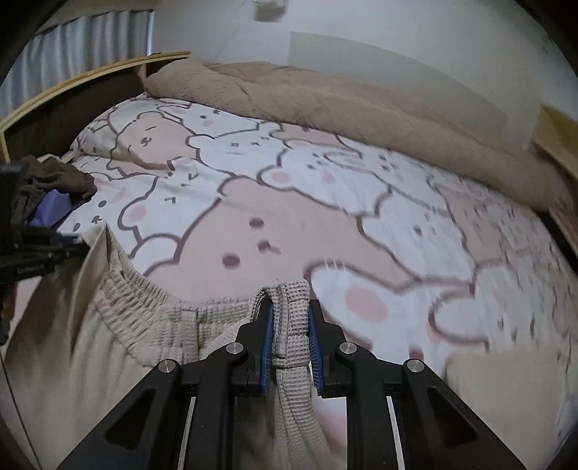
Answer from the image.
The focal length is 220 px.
- the point at x=475, y=186–the point at x=294, y=73 distance (cm): 85
- estimated depth of the point at x=475, y=186 (cm): 61
- the point at x=350, y=192 distance from lens (cm): 44
- depth of the point at x=294, y=73 (cm): 72
- estimated depth of the point at x=365, y=312 (cm): 26
- the point at x=327, y=163 observed depth (cm): 53
- viewer distance to the point at x=240, y=60 (cm): 78
